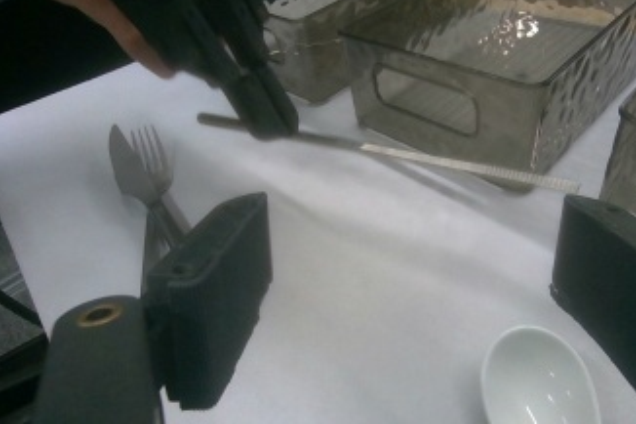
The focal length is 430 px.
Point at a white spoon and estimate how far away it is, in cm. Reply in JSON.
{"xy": [537, 383], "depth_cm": 16.9}
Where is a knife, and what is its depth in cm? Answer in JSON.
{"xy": [135, 182], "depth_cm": 30.4}
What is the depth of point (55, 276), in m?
0.263
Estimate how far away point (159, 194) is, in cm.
30.3
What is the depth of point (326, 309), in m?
0.220
